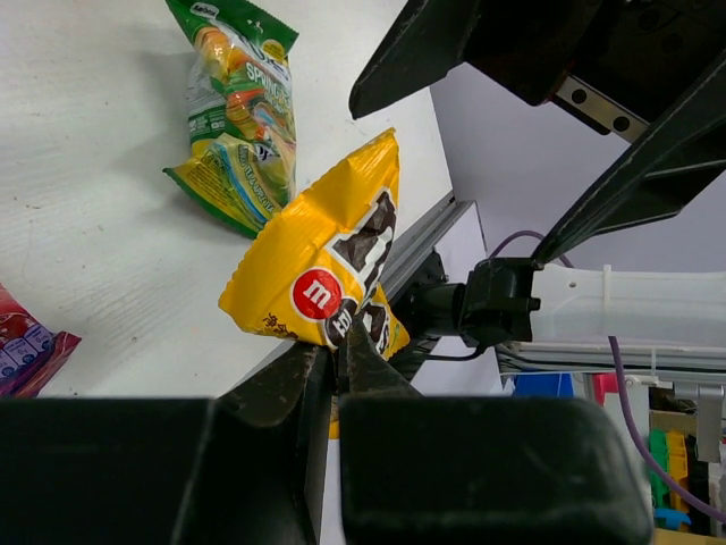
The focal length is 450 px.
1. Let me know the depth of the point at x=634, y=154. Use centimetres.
About 12.3 cm
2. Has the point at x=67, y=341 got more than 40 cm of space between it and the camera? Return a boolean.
False
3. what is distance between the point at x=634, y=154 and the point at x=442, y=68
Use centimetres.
About 8.9 cm
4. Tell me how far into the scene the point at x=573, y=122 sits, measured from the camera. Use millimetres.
About 626 mm
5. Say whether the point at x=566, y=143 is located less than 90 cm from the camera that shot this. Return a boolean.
True
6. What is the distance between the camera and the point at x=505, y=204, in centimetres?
About 73.3 cm
